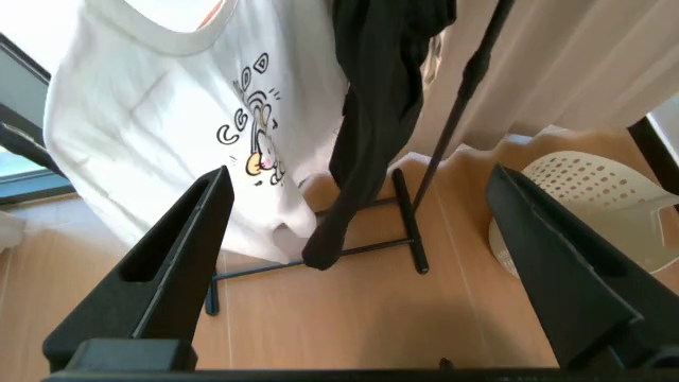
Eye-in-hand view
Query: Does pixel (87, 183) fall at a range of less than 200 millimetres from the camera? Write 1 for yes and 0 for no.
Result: 0
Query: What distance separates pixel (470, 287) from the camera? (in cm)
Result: That's 126.4 centimetres.
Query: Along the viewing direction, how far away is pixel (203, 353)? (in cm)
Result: Close to 119.2 centimetres.
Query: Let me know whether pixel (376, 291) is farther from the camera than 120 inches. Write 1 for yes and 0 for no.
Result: 0
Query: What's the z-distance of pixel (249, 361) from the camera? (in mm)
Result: 1173 millimetres from the camera.
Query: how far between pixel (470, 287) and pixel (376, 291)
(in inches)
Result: 13.6 inches or so.
